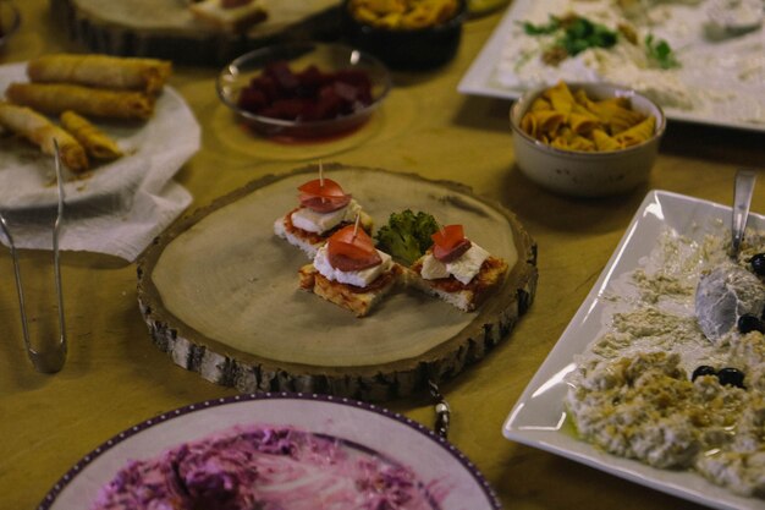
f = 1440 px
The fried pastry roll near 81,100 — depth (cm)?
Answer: 128.0 cm
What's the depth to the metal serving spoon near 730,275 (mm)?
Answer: 1016 mm
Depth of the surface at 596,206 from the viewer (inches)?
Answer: 46.6 in
